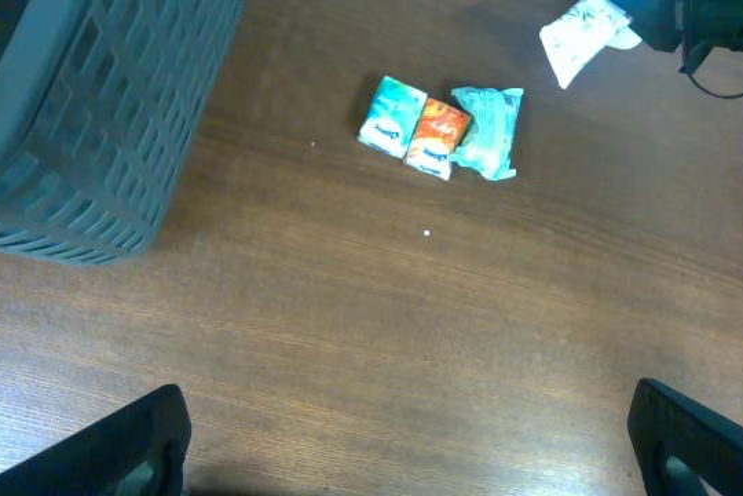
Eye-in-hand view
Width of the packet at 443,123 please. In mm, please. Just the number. 44
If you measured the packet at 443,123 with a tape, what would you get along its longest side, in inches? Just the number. 2.9
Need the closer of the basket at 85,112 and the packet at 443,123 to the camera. basket
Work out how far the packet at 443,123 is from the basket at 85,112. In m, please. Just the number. 0.315
